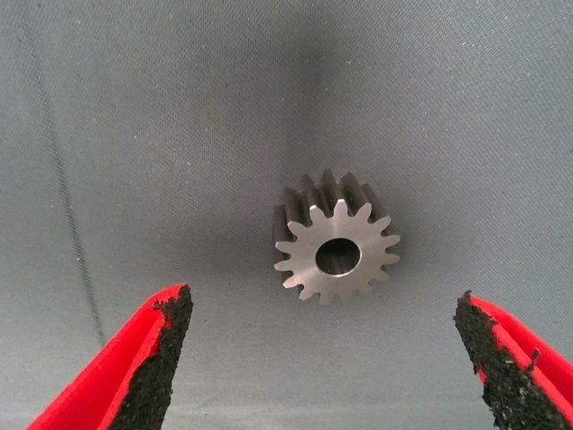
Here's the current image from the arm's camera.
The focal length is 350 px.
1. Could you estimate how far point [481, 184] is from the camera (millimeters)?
Maybe 139 mm.
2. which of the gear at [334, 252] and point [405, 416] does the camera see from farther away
It would be point [405, 416].
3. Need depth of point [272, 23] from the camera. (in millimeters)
Maybe 108 mm.
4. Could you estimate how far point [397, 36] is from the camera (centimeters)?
Depth: 11.2 cm.
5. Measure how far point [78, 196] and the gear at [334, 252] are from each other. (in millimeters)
They're about 97 mm apart.
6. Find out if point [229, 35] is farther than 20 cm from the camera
No
